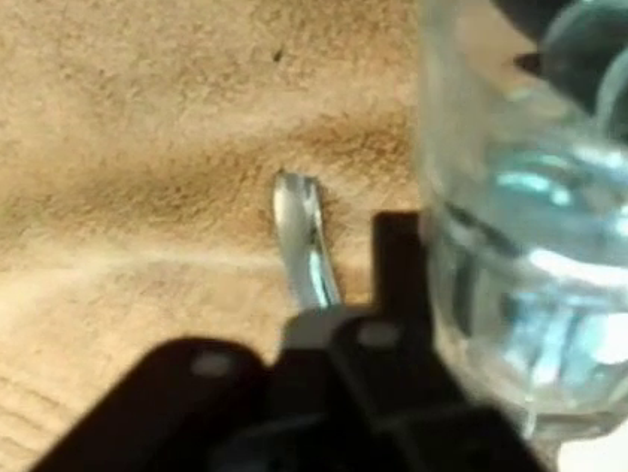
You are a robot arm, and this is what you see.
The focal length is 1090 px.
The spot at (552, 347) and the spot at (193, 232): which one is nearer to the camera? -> the spot at (552, 347)
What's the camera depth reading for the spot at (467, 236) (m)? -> 0.142 meters
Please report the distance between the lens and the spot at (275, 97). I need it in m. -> 0.312 meters
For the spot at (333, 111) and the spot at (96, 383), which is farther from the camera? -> the spot at (96, 383)
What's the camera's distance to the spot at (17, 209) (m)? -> 0.385 meters
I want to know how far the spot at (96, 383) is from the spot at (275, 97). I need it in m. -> 0.177 meters
